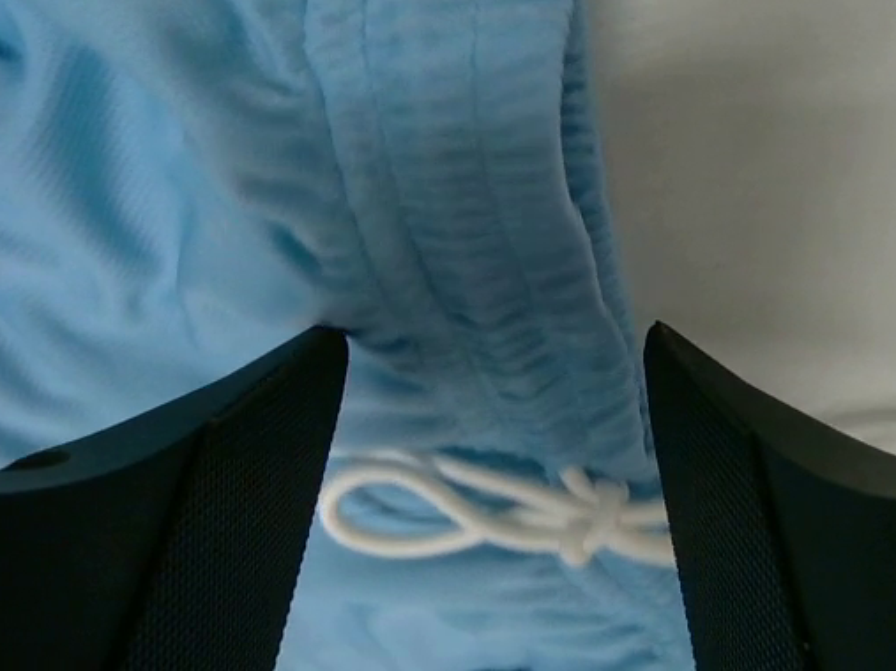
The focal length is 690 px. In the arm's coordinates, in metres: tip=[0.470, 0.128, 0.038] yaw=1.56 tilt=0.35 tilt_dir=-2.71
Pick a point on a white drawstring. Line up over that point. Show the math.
White drawstring: pixel (575, 521)
Spot straight below the gripper: (492, 334)
Gap right in the picture: about 0.022 m
Gap up in the picture: about -0.055 m
Picture right, in the arm's axes = (cos(yaw), sin(yaw)) = (cos(1.56), sin(1.56)) = (0.011, 1.000)
Picture up, in the arm's axes = (-sin(yaw), cos(yaw)) = (-1.000, 0.011)
Move = gap right * picture right + gap up * picture up = 0.022 * (0.011, 1.000) + (-0.055) * (-1.000, 0.011) = (0.055, 0.021) m
Goal = tip + move = (0.470, 0.128) + (0.055, 0.021) = (0.525, 0.149) m
Distance to move = sqrt(0.055^2 + 0.021^2) = 0.059 m
Already lined up (within 0.02 m)? 0.059 >= 0.02, so no
